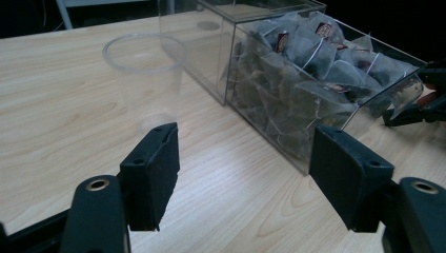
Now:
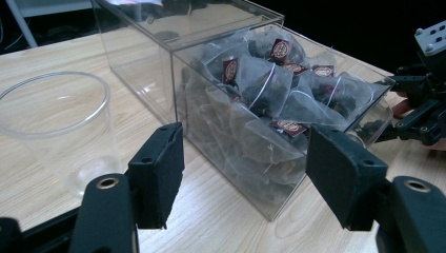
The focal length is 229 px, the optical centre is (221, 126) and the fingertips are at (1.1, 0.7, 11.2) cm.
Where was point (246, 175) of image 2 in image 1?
[288, 134]
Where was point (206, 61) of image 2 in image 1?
[264, 33]
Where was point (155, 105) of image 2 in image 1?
[203, 79]
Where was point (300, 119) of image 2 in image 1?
[342, 82]
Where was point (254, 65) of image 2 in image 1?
[303, 39]
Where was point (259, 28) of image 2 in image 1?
[305, 13]
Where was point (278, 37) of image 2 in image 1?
[322, 21]
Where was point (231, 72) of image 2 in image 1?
[283, 44]
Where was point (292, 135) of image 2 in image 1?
[338, 91]
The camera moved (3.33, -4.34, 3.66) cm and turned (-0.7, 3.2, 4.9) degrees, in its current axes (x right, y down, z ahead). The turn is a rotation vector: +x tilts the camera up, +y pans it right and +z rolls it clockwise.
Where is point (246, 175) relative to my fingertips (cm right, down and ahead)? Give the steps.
In image 1: (288, 134)
Lens distortion: small
Without the rotation = (288, 134) rotated by (0.7, -3.2, -4.9) degrees = (275, 126)
Shift in y = 126 - 175 = -49 px
Pixels from centre = 126 - 126 = 0 px
Depth = (focal length × move down - pixels from centre × move ahead) / shift = (229 × (-4.34) - 0 × 3.66) / (-49) = (-993.86 - 0) / (-49) = -993.86 / (-49) = 20.3 cm
Right of the camera = (x - centre x) × depth / focal length = (246 - 221) × 20.3 / 229 = 2.2 cm
Down from the camera = (y - centre y) × depth / focal length = (175 - 126) × 20.3 / 229 = 4.3 cm
Offset = (right, down, depth) - fingertips = (2.2, 4.3, 20.3) - (1.1, 0.7, 11.2) = (1.1, 3.6, 9.1) cm
If I closed now, would that point be between the fingertips? no
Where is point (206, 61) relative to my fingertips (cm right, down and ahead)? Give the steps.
In image 1: (264, 33)
Lens distortion: small
Without the rotation = (264, 33) rotated by (0.7, -3.2, -4.9) degrees = (243, 28)
Shift in x = 243 - 206 = 37 px
Pixels from centre = 243 - 221 = 22 px
Depth = (focal length × move right - pixels from centre × move ahead) / shift = (229 × 3.33 - 22 × 3.66) / 37 = (762.57 - 80.52) / 37 = 682.05 / 37 = 18.4 cm
Right of the camera = (x - centre x) × depth / focal length = (206 - 221) × 18.4 / 229 = -1.2 cm
Down from the camera = (y - centre y) × depth / focal length = (61 - 126) × 18.4 / 229 = -5.2 cm
Offset = (right, down, depth) - fingertips = (-1.2, -5.2, 18.4) - (1.1, 0.7, 11.2) = (-2.3, -5.9, 7.2) cm
If I closed now, would that point be between the fingertips? no
